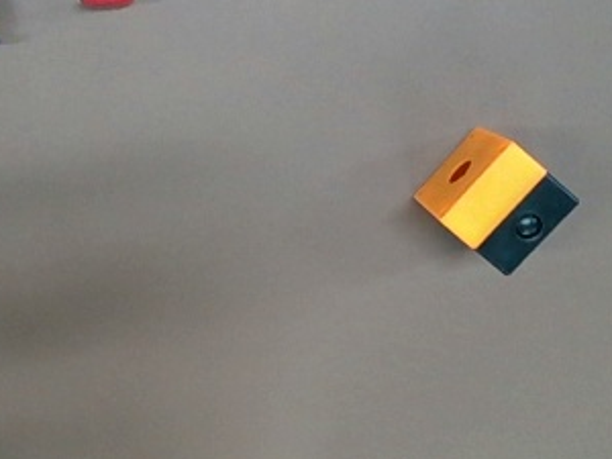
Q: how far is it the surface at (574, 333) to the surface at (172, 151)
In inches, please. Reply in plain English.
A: The vector from the surface at (574, 333) to the surface at (172, 151) has a length of 13.9 in.
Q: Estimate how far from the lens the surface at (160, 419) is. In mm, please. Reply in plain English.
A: The camera is separated from the surface at (160, 419) by 656 mm.
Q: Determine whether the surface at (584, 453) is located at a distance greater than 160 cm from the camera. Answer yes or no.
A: no
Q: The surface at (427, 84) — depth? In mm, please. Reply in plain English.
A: Measured from the camera, the surface at (427, 84) is 606 mm away.
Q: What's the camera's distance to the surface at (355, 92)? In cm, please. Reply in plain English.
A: The surface at (355, 92) has a depth from the camera of 60.1 cm.
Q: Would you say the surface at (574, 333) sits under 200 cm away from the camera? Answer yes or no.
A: yes
